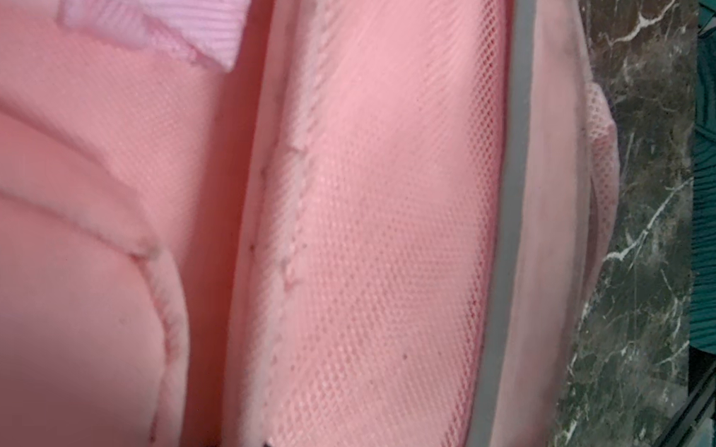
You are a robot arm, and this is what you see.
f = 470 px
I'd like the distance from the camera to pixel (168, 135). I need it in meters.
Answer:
0.071 meters
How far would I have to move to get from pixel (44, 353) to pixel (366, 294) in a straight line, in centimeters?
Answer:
6.3 centimeters
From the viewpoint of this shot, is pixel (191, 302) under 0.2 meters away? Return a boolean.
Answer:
true
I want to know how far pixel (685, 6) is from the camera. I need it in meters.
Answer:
0.498 meters
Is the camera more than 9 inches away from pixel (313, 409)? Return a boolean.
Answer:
false
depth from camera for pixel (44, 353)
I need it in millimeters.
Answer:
63 millimeters
